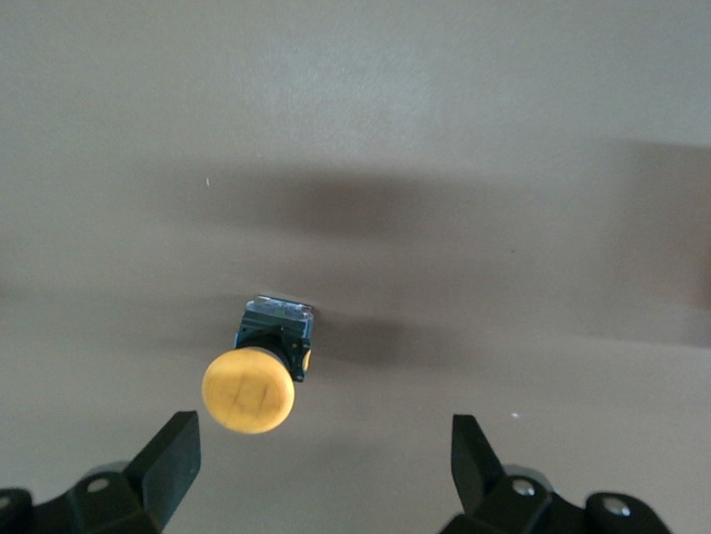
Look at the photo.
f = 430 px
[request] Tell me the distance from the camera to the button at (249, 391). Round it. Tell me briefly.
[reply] Somewhere near 18 cm.
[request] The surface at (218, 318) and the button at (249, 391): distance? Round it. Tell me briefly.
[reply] That's roughly 9 cm.
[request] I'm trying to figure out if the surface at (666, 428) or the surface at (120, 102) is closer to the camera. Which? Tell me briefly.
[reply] the surface at (120, 102)
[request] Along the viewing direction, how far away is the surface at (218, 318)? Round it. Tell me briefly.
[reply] Looks like 25 cm.
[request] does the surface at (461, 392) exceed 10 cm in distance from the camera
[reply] yes
